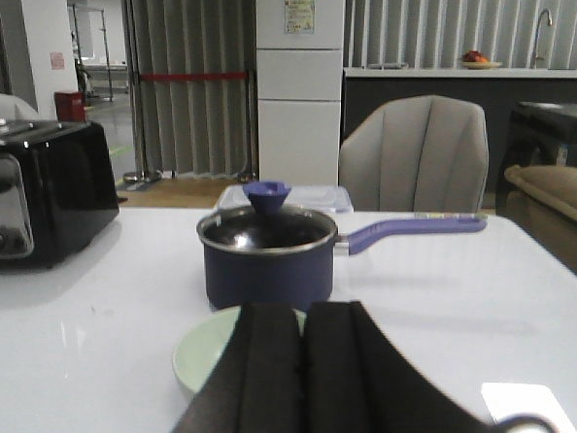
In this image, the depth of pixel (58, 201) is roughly 647 mm.
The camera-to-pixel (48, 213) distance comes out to 631 mm.
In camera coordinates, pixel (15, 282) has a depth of 687 mm.
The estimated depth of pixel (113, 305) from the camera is 604 mm.
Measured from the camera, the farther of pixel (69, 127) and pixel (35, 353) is pixel (69, 127).
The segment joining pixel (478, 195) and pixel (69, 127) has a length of 1073 mm.
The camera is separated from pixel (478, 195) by 1344 mm.
